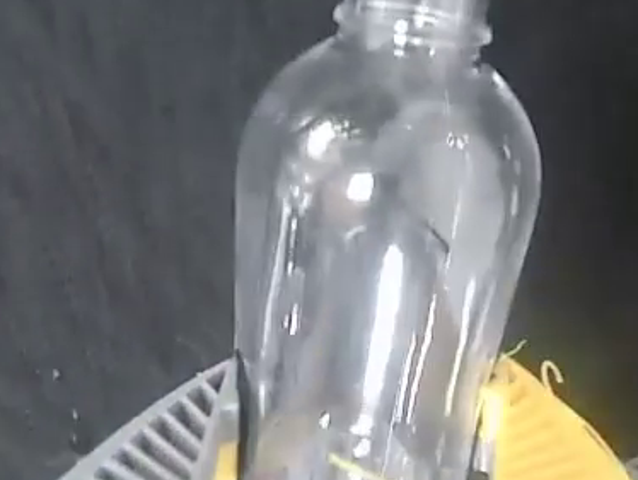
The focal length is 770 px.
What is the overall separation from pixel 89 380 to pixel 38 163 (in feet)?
0.146

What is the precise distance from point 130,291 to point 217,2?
0.052 metres

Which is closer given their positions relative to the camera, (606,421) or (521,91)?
(521,91)

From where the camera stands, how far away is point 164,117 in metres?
0.117

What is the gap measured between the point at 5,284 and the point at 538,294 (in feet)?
0.300

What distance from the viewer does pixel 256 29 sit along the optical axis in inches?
4.36

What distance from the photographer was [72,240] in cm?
12.9

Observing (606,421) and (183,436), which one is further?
(606,421)

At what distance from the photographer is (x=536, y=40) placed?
11.2 cm

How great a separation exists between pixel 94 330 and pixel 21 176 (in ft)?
0.102

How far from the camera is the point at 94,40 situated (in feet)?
0.366

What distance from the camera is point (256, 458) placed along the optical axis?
11.4 centimetres

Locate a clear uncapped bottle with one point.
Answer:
(376, 299)

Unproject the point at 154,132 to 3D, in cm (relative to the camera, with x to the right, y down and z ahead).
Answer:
(-2.5, -1.6, 11.9)

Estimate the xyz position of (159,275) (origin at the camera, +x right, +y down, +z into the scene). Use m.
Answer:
(-0.027, 0.006, 0.132)

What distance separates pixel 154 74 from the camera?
0.374ft

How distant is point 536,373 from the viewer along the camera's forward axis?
0.145m
